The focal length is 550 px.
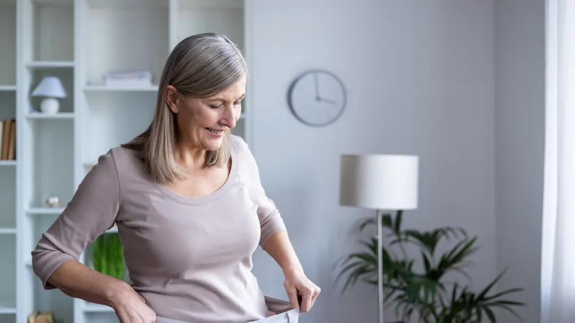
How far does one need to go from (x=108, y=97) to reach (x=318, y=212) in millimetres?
1515

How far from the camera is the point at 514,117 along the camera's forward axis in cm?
328

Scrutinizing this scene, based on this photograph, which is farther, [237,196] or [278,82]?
[278,82]

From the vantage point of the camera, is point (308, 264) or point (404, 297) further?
point (308, 264)

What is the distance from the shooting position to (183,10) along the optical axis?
3.47m

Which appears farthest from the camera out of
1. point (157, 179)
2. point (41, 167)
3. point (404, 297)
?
point (41, 167)

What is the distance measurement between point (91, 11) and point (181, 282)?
2.80 metres

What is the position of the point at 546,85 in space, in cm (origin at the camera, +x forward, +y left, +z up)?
(257, -121, 36)

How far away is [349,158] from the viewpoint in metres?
2.86

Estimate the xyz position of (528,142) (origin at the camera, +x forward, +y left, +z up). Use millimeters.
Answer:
(3109, -1359, 105)

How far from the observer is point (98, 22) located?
347 cm

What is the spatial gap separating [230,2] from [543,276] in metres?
2.29

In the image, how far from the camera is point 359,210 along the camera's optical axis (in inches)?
137

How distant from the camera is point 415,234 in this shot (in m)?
3.06

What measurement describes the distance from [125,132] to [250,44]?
0.97 m

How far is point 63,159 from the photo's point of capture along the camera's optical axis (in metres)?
3.45

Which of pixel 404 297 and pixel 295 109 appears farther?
pixel 295 109

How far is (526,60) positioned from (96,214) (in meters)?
2.77

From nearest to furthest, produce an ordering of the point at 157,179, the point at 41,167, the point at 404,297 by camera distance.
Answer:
the point at 157,179, the point at 404,297, the point at 41,167

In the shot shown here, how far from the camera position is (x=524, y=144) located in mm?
3162

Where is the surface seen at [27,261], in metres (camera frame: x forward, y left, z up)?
(3.16, 1.49, -0.58)

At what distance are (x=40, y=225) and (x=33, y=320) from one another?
1.89 feet

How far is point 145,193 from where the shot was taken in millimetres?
1128
